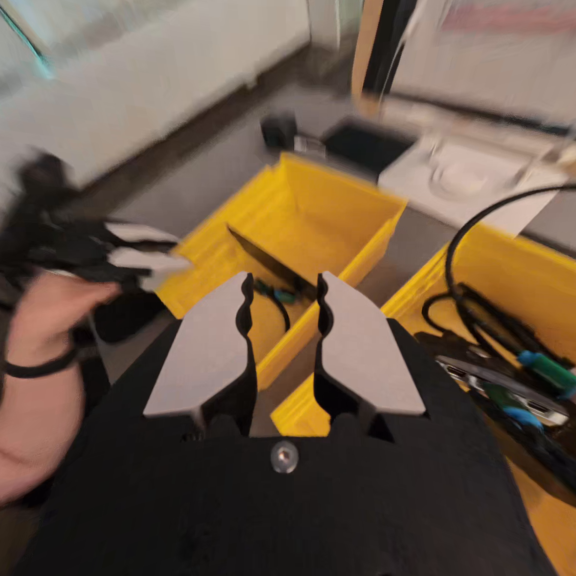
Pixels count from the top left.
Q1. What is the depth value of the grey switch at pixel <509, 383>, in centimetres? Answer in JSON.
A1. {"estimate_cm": 16.5}

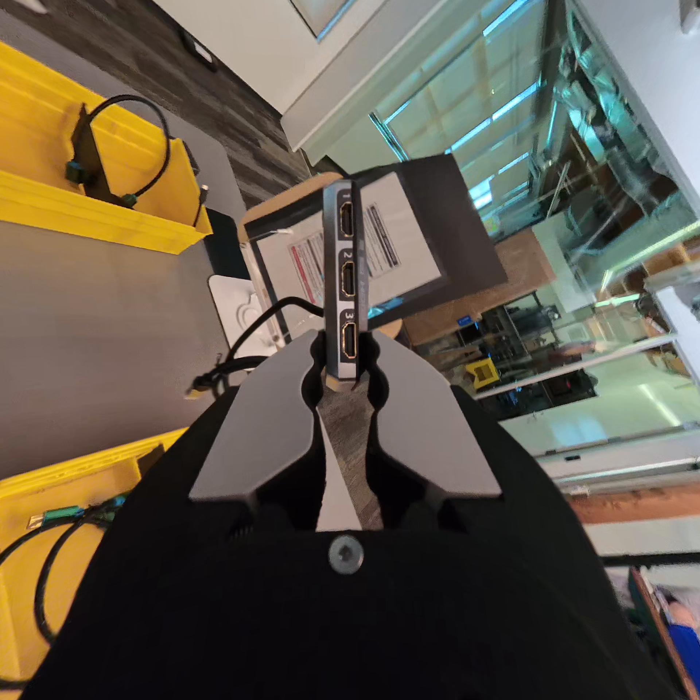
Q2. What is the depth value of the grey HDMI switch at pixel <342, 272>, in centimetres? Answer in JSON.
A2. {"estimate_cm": 12.4}

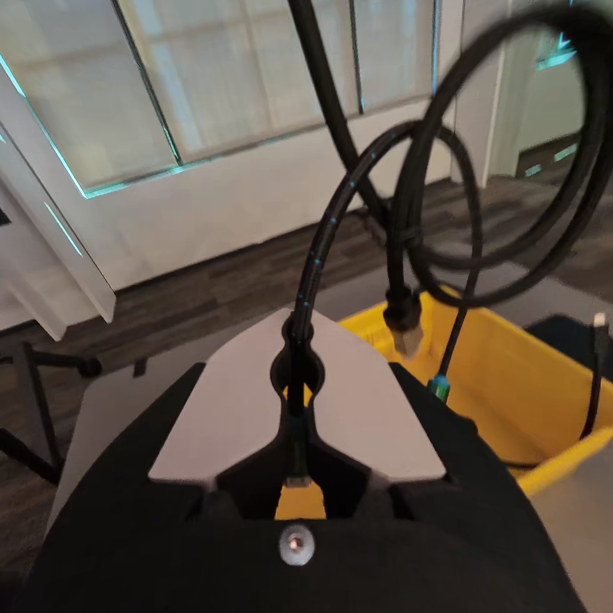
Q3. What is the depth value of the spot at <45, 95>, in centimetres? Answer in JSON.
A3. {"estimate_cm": 198.6}

